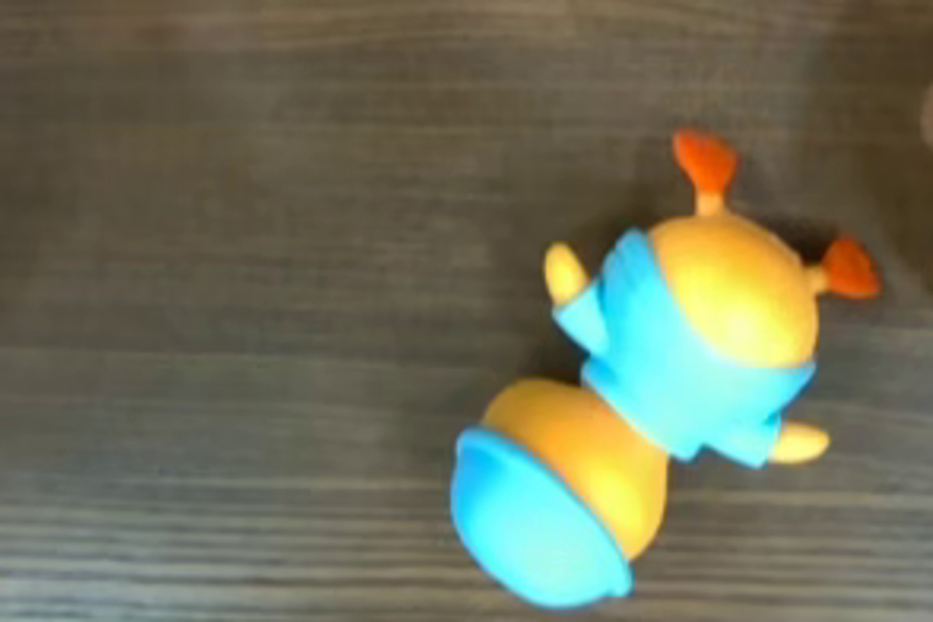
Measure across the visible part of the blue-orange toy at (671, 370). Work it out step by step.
Real span ≈ 10.1 cm
Edge pixels: (508, 588), (773, 235)
Apparent span = √((773 - 508)² + (588 - 235)²) = 441 px
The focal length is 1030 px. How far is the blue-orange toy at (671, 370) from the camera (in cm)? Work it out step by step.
Depth = focal length × real span / apparent span = 1030 × 10.1 / 441 = 23.6 cm
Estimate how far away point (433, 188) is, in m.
0.28
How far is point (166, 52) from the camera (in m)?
0.28
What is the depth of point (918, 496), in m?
0.27
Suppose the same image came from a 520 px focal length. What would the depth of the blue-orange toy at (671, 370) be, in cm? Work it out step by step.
Depth = focal length × real span / apparent span = 520 × 10.1 / 441 = 11.9 cm
